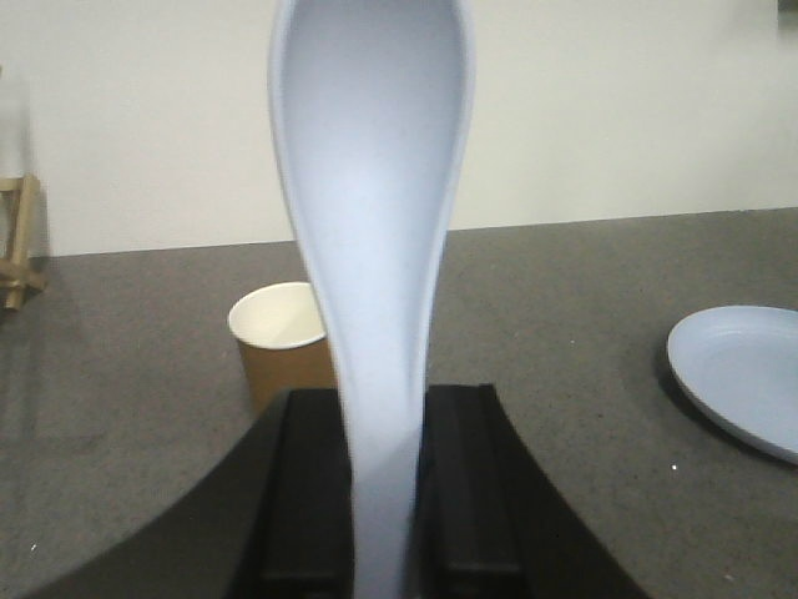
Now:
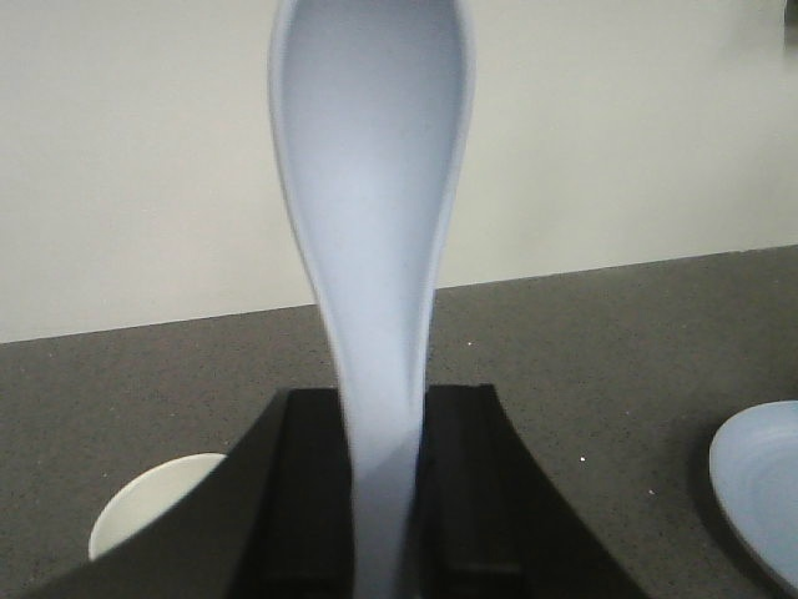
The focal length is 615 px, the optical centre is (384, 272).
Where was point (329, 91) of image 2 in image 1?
moved
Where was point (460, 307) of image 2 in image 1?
[486, 241]
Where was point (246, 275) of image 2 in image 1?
hidden
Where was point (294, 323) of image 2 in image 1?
hidden
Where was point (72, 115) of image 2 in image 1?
[187, 65]
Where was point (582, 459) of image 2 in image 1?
[572, 342]
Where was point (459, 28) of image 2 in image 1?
moved
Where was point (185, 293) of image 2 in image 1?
[261, 217]
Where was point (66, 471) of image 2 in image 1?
[177, 327]
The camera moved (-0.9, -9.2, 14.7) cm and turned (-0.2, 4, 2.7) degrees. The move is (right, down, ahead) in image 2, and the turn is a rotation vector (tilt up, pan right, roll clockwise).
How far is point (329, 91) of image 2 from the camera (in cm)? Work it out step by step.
In image 1: it moved, so can't triangulate
Depth by eye: about 10.9 cm
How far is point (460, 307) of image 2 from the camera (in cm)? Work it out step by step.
In image 1: (486, 241)
Lens distortion: small
Without the rotation = (486, 241) rotated by (0.2, -4, -2.7) degrees = (441, 235)
Disparity in y = 235 - 307 = -72 px
Pixels from centre = 235 - 272 = -37 px
Depth = (focal length * move down - pixels from centre * move ahead) / disparity = (615 * (-9.2) - (-37) * 14.7) / (-72) = (-5658 - (-543.9)) / (-72) = -5114.1 / (-72) = 71.0 cm
